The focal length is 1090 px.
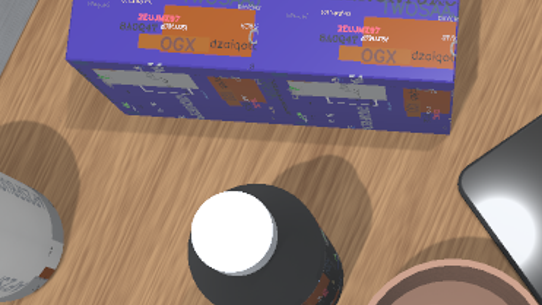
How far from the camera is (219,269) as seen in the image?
15.69 inches

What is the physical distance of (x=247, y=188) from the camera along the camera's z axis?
0.448 metres

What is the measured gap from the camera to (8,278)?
536mm

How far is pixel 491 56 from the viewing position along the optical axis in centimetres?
57.8
